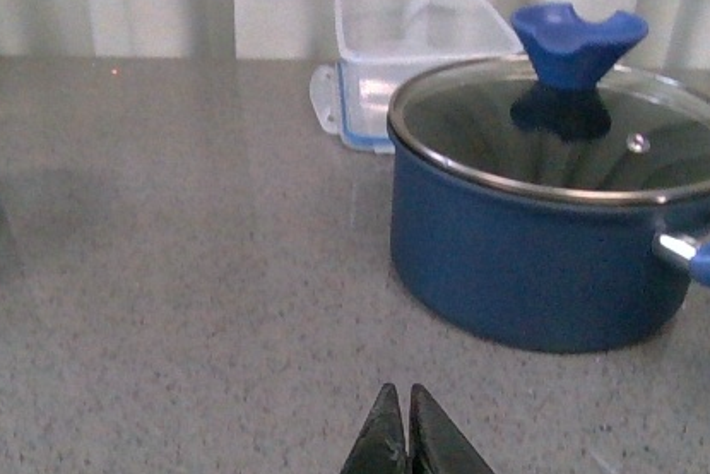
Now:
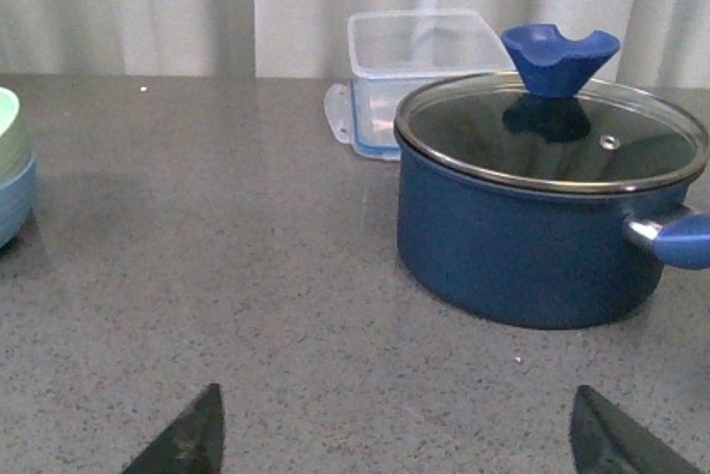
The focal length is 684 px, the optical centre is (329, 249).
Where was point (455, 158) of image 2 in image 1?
[458, 161]
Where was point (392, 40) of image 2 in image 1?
[383, 17]
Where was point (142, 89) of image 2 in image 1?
[113, 73]
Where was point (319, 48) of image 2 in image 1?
[304, 27]
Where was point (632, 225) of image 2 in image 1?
[662, 240]
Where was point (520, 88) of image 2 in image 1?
[530, 76]
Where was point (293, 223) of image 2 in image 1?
[274, 226]
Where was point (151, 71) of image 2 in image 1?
[123, 52]
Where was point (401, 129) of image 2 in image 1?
[395, 126]
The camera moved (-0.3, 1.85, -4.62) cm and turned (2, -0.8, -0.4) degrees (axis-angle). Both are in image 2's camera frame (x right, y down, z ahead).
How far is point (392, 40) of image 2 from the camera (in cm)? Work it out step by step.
In image 1: (383, 17)
Lens distortion: small
Corrected for the turn = (383, 17) rotated by (-2, 0.8, 0.4) degrees = (393, 43)
Shift in y = 43 - 40 = 3 px, too small to triangulate
Depth by eye: about 72.3 cm
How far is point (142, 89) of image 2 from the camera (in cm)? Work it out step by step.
In image 1: (113, 73)
Lens distortion: small
Corrected for the turn = (113, 73) rotated by (-2, 0.8, 0.4) degrees = (126, 97)
Shift in x = 126 - 142 = -16 px
Pixels from centre = 126 - 329 = -203 px
Depth = (focal length * move right - pixels from centre * move ahead) / shift = (684 * (-0.3) - (-203) * (-4.62)) / (-16) = (-205.2 - 937.86) / (-16) = -1143.06 / (-16) = 71.4 cm
